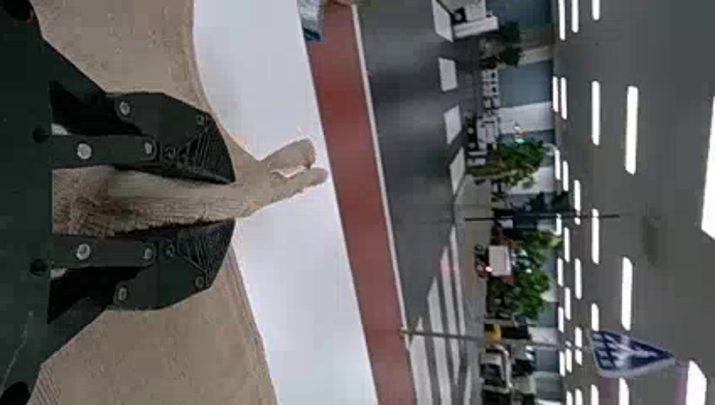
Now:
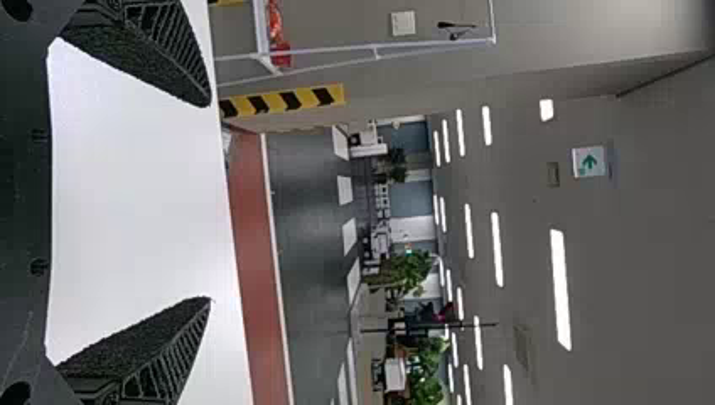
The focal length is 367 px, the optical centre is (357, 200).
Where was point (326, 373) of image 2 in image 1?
[429, 254]
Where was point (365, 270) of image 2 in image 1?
[469, 161]
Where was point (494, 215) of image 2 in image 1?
[632, 90]
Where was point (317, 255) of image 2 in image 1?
[419, 143]
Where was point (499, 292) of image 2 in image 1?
[629, 181]
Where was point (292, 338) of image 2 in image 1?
[395, 219]
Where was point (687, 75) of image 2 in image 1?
out of view
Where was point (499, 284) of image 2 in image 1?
[630, 170]
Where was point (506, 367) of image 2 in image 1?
[627, 260]
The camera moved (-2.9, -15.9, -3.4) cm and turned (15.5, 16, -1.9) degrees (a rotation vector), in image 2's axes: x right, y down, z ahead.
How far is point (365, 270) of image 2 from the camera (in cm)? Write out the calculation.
Same point in image 1: (469, 161)
Lens distortion: small
Without the rotation = (469, 161) rotated by (-15.5, -16, 1.9) degrees = (363, 263)
Shift in y = 263 - 270 = -7 px, too small to triangulate
Depth: about 909.6 cm
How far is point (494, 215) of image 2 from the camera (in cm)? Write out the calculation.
Same point in image 1: (632, 90)
Lens distortion: small
Without the rotation = (632, 90) rotated by (-15.5, -16, 1.9) degrees = (491, 207)
Shift in y = 207 - 215 = -8 px, too small to triangulate
Depth: about 623.9 cm
